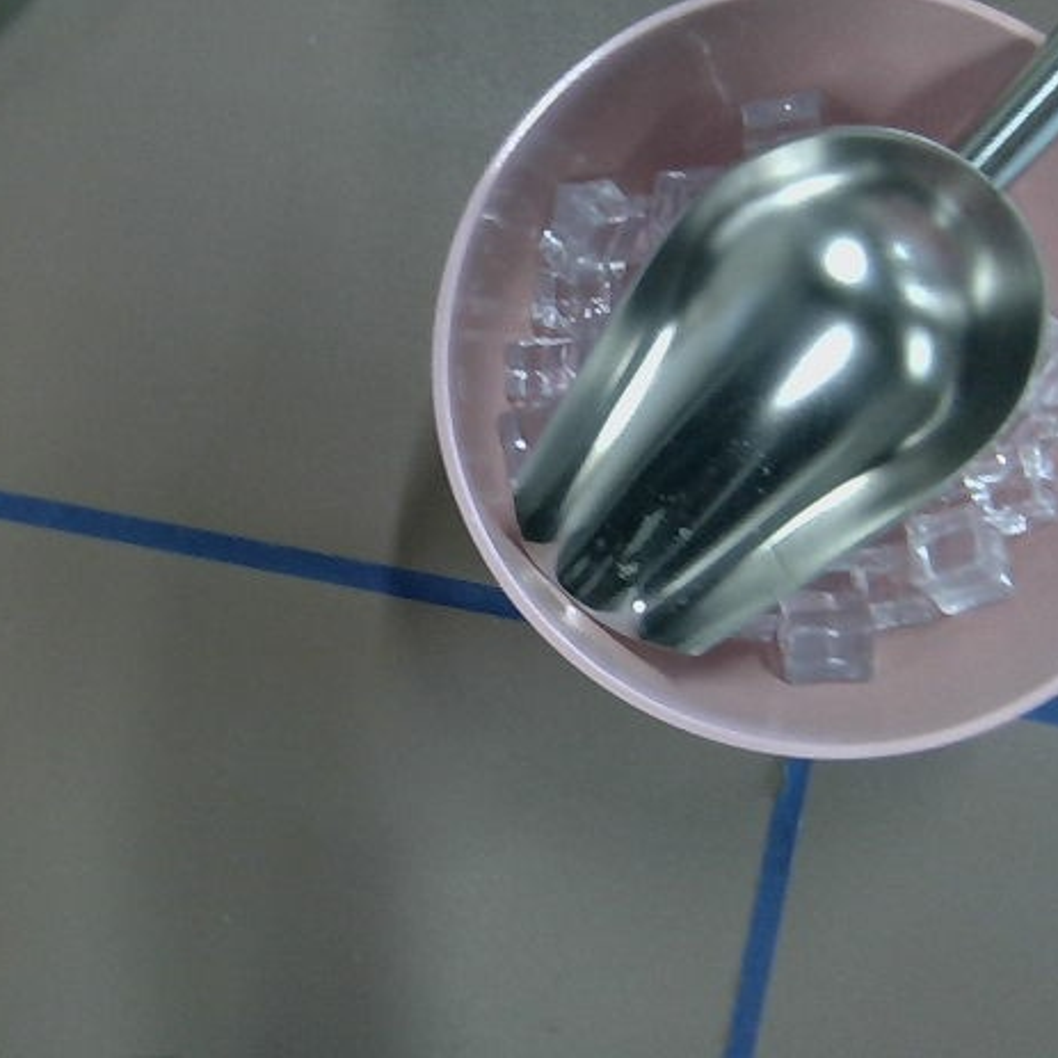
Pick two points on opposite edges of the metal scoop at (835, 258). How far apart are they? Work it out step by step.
Actual span ≈ 9.3 cm
Edge pixels: (741, 164), (1000, 423)
Span in pixels = √((1000 − 741)² + (423 − 164)²) = 366 px
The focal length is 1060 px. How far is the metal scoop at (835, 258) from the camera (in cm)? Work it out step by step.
Depth = focal length × actual span / span in pixels = 1060 × 9.3 / 366 = 26.9 cm
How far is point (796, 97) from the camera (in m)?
0.316
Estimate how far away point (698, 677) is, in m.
0.305
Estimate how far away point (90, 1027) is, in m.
0.363
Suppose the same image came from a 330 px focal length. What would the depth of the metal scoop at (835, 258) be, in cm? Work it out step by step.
Depth = focal length × actual span / span in pixels = 330 × 9.3 / 366 = 8.4 cm
